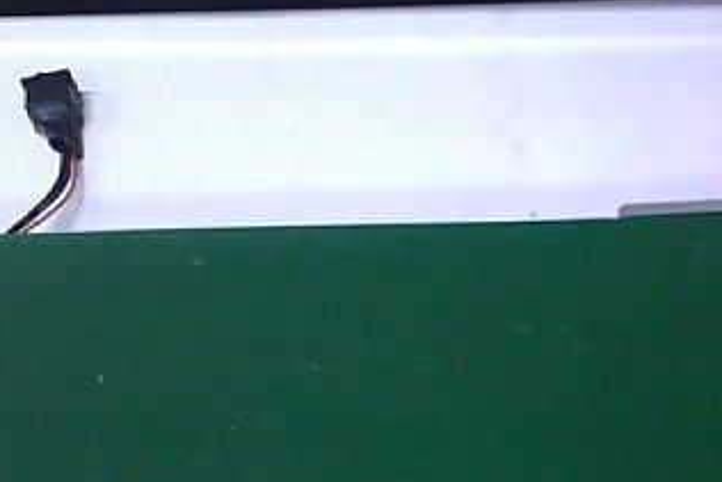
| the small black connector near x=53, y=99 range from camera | 0.466 m |
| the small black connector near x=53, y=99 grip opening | 0.022 m |
